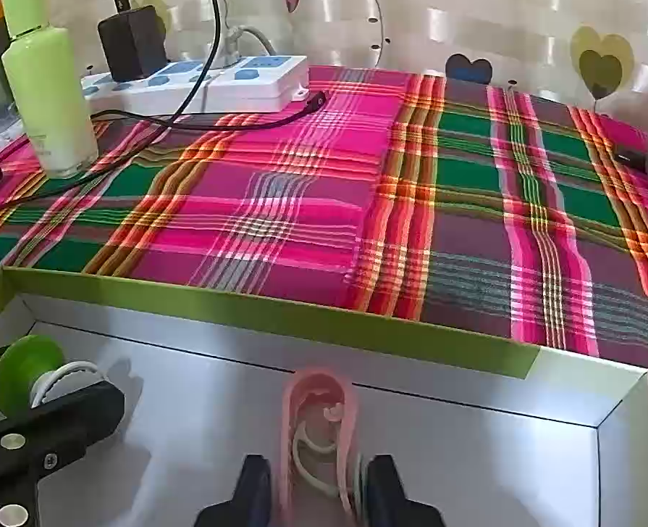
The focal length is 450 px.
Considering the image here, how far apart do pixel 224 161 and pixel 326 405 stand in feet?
0.602

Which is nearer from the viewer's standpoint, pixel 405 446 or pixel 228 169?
pixel 405 446

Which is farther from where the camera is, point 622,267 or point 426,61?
point 426,61

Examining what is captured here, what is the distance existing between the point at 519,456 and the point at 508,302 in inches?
2.67

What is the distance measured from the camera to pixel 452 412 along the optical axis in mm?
133

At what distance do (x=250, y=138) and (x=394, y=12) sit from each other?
215 mm

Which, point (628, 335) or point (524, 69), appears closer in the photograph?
point (628, 335)

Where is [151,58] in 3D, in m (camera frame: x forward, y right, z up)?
(0.350, -0.148, 0.191)

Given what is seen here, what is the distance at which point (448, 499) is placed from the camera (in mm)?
112

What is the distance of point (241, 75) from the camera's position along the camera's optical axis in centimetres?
31.9

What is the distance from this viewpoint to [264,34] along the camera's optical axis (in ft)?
1.409

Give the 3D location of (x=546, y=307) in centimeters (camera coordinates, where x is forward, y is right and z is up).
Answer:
(16.8, 9.2, -1.5)

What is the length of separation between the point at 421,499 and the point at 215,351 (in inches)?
3.29

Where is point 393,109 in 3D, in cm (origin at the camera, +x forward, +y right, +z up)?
(31.6, 5.1, 11.6)

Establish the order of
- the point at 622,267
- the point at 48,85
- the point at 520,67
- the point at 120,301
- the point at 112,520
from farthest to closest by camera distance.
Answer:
the point at 520,67 → the point at 48,85 → the point at 622,267 → the point at 120,301 → the point at 112,520

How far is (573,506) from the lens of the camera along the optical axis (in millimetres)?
105

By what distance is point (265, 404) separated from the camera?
13.8 cm

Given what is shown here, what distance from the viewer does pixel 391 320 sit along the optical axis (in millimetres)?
119

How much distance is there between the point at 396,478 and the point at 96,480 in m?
0.097

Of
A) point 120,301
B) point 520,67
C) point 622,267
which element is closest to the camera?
point 120,301

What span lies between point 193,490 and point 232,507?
0.044 m

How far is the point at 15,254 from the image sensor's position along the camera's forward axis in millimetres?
217

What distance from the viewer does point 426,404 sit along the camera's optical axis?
0.135 metres
